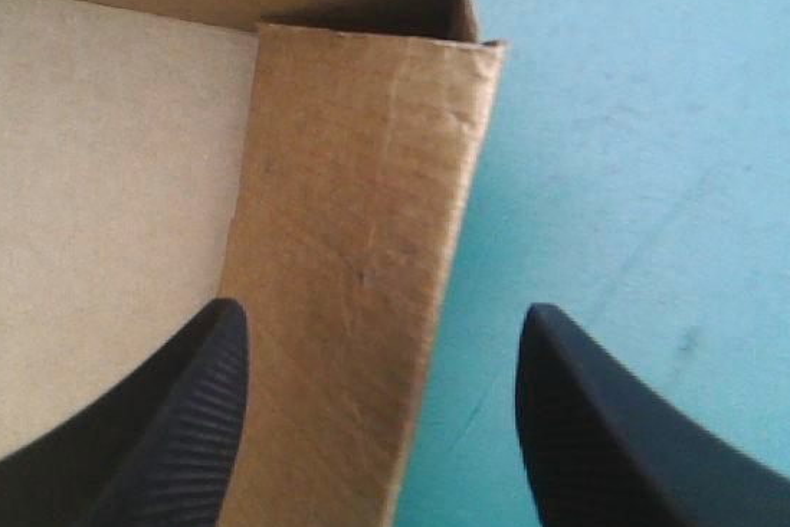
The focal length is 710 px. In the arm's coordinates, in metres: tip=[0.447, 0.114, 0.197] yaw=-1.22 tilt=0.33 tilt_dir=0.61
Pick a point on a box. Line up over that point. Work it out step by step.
Box: at (160, 111)
Going straight down, the gripper lands at: (407, 249)
Offset right in the picture ≈ -0.082 m
Offset up in the picture ≈ 0.044 m
Picture right, in the arm's axes = (cos(yaw), sin(yaw)) = (cos(-1.22), sin(-1.22)) = (0.344, -0.939)
Picture up, in the arm's axes = (-sin(yaw), cos(yaw)) = (0.939, 0.344)
Move = offset right × picture right + offset up × picture up = -0.082 × (0.344, -0.939) + 0.044 × (0.939, 0.344) = (0.013, 0.092) m
Goal = tip + move = (0.447, 0.114) + (0.013, 0.092) = (0.460, 0.206) m
Distance to move = √(0.013² + 0.092²) = 0.093 m
Lined up before moving (within 0.02 m)? 0.093 ≥ 0.02, so no
